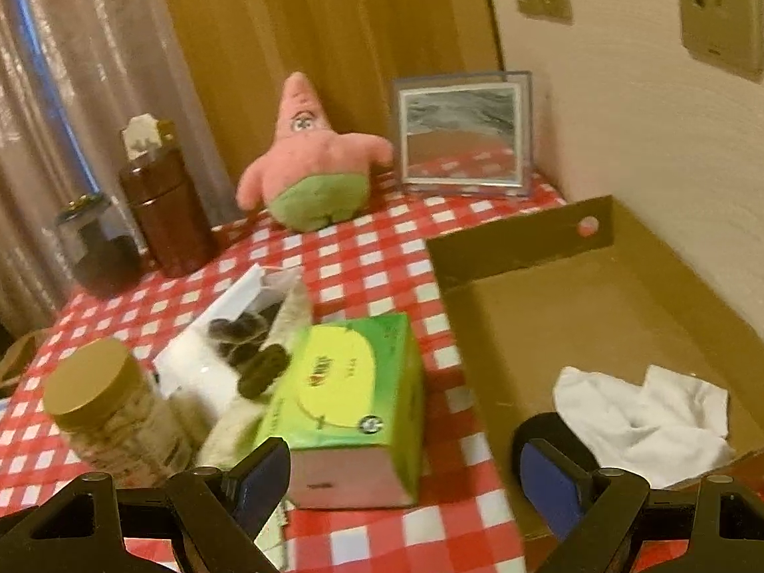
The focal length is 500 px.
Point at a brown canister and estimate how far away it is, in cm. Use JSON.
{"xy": [102, 401], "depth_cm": 32.4}
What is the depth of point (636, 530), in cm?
8.5
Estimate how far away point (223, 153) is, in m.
0.785
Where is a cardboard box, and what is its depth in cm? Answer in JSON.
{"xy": [349, 401], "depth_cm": 32.5}
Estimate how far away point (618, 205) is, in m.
0.486
